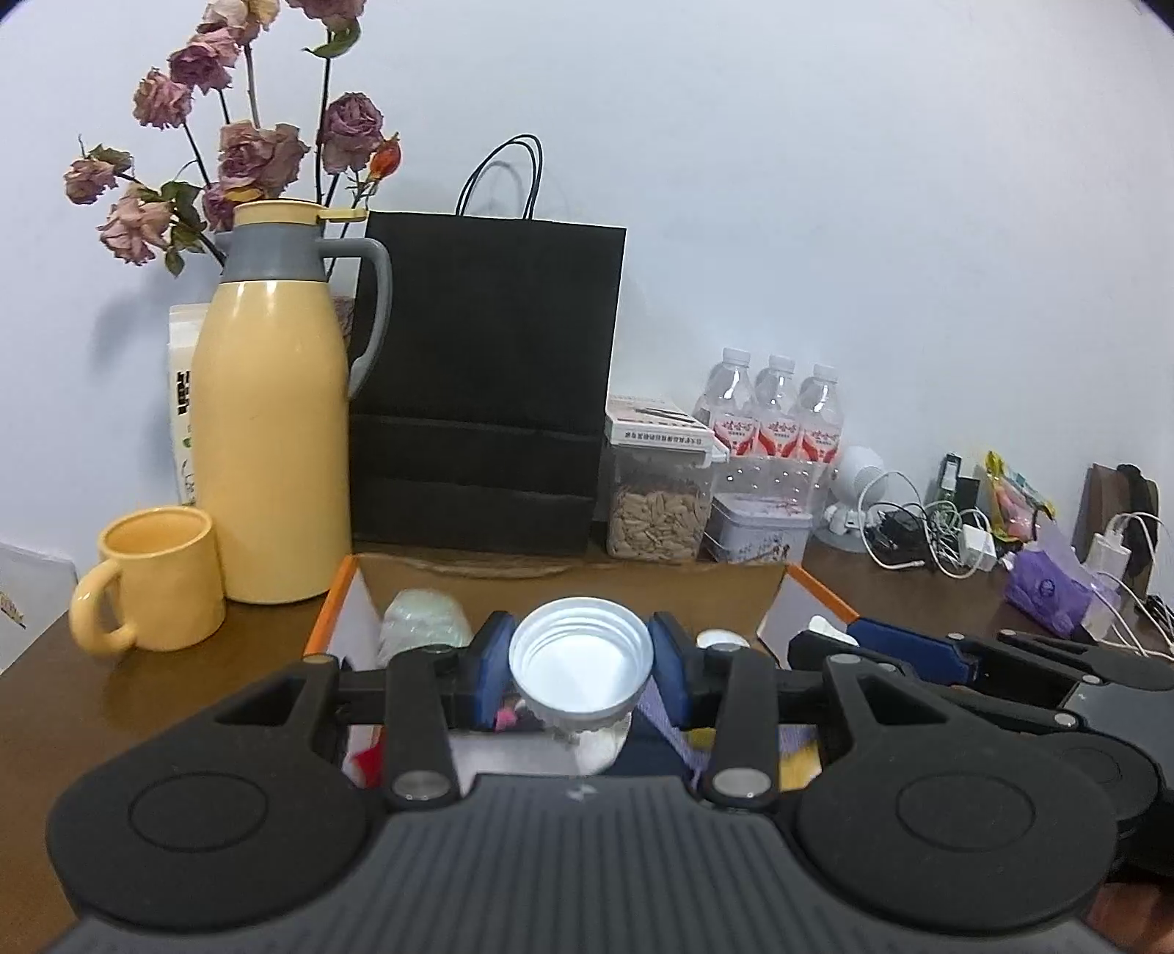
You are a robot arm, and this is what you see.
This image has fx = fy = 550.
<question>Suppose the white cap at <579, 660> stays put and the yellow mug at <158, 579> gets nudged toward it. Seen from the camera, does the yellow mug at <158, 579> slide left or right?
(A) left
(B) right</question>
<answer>(B)</answer>
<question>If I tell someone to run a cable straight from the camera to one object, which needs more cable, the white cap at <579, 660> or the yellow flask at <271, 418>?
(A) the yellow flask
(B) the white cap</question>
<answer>(A)</answer>
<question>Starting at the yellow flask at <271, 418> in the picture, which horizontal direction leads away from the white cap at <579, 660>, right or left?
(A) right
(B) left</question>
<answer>(B)</answer>
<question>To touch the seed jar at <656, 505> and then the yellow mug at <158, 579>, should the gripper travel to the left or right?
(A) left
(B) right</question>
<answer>(A)</answer>
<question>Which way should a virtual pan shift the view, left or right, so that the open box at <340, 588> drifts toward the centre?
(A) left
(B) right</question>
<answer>(A)</answer>
